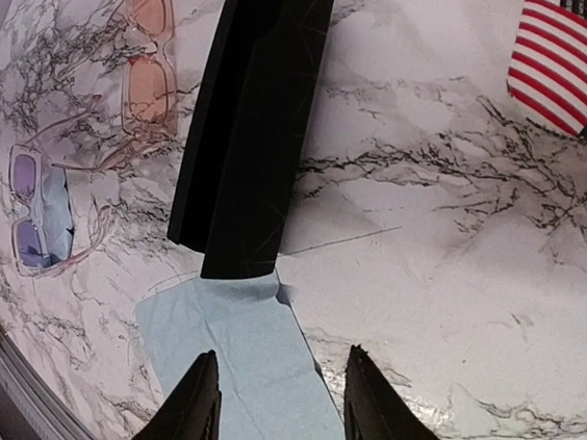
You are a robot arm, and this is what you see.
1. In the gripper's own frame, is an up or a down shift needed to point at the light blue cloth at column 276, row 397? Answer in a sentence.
To aim directly at the light blue cloth at column 276, row 397, the end effector must shift, in its own frame, down.
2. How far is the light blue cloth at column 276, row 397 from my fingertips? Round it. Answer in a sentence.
Measured from the fingertips, the light blue cloth at column 276, row 397 is 5 in away.
